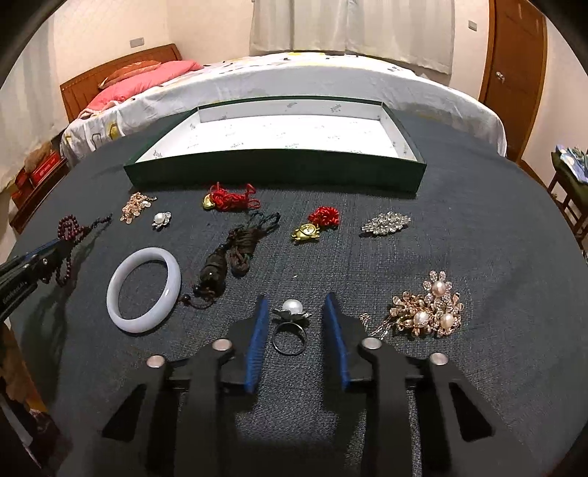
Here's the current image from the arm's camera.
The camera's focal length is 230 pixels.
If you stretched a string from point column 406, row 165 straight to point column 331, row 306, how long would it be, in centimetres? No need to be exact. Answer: About 14 centimetres, straight-line.
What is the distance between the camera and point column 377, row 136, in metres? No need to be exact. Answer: 0.27 metres or so.
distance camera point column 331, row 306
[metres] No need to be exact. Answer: Roughly 0.11 metres from the viewpoint.
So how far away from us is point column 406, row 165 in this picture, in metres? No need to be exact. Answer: Around 0.17 metres.
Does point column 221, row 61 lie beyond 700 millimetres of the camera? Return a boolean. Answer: True
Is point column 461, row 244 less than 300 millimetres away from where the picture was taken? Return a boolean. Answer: True
